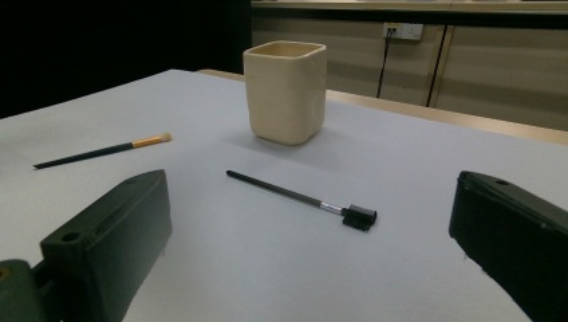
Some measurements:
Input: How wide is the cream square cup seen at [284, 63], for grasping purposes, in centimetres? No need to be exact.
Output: 10
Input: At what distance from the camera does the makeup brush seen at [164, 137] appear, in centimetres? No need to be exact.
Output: 39
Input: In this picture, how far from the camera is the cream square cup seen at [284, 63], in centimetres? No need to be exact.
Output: 31
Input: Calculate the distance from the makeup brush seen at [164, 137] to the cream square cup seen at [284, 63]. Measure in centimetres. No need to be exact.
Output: 20
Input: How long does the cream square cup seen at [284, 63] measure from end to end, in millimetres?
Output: 136
